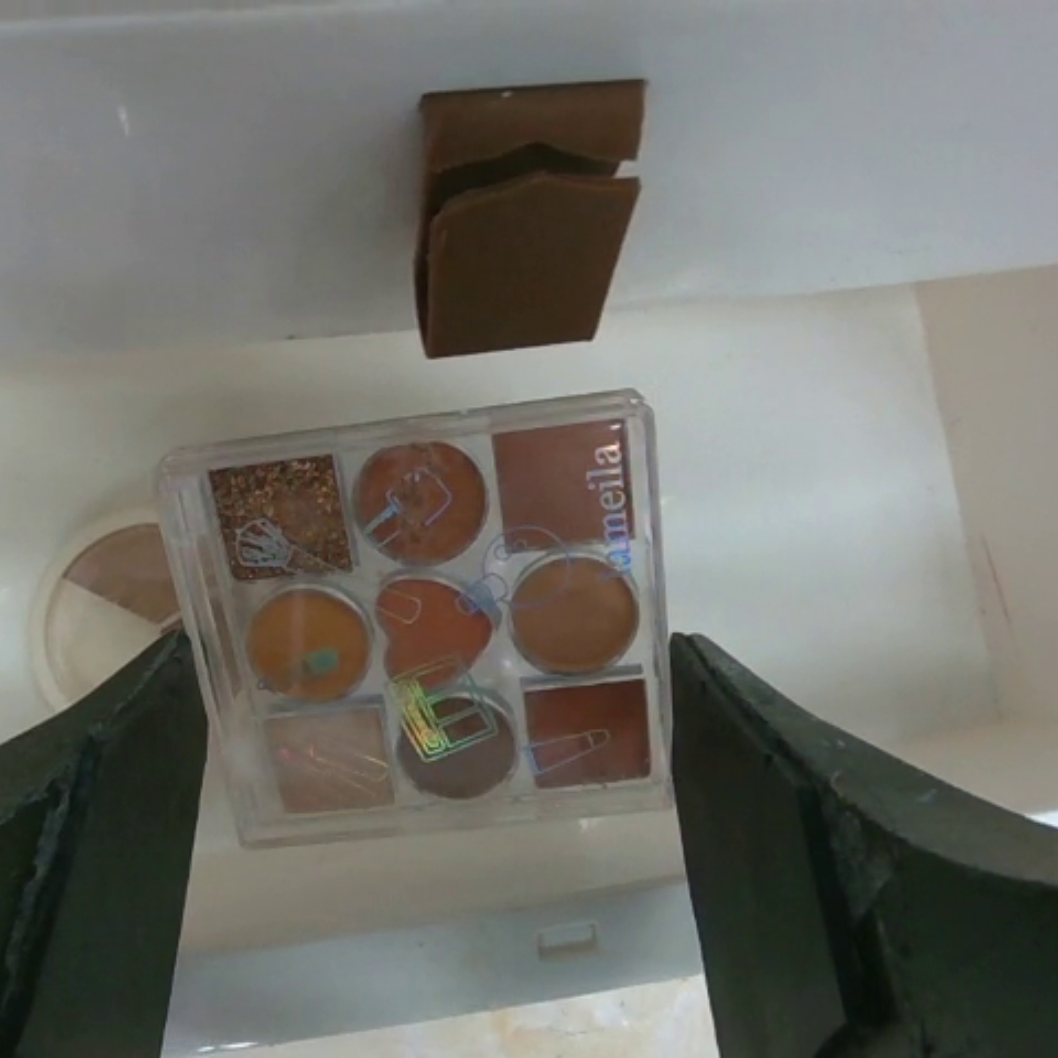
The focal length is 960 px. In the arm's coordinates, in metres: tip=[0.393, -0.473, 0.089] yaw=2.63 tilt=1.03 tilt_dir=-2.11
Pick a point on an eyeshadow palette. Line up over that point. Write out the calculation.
Eyeshadow palette: at (415, 556)
Spot straight below the gripper: (440, 652)
Gap right in the picture: about -0.004 m
Gap up in the picture: about 0.013 m
Picture right, in the arm's axes = (cos(yaw), sin(yaw)) = (cos(2.63), sin(2.63)) = (-0.872, 0.490)
Picture up, in the arm's axes = (-sin(yaw), cos(yaw)) = (-0.490, -0.872)
Move = gap right * picture right + gap up * picture up = -0.004 * (-0.872, 0.490) + 0.013 * (-0.490, -0.872) = (-0.003, -0.013) m
Target = tip + move = (0.393, -0.473) + (-0.003, -0.013) = (0.390, -0.486) m
Distance to move = sqrt((-0.003)^2 + (-0.013)^2) = 0.013 m
Lined up before the move (within 0.02 m)? 0.013 < 0.02, so yes
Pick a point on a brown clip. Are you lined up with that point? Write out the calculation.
Brown clip: at (525, 214)
Spot straight below the gripper: (440, 652)
Gap right in the picture: about 0.007 m
Gap up in the picture: about 0.039 m
Picture right, in the arm's axes = (cos(yaw), sin(yaw)) = (cos(2.63), sin(2.63)) = (-0.872, 0.490)
Picture up, in the arm's axes = (-sin(yaw), cos(yaw)) = (-0.490, -0.872)
Move = gap right * picture right + gap up * picture up = 0.007 * (-0.872, 0.490) + 0.039 * (-0.490, -0.872) = (-0.025, -0.031) m
Target = tip + move = (0.393, -0.473) + (-0.025, -0.031) = (0.368, -0.504) m
Distance to move = sqrt((-0.025)^2 + (-0.031)^2) = 0.040 m
Lined up (within 0.02 m)? 0.040 >= 0.02, so no
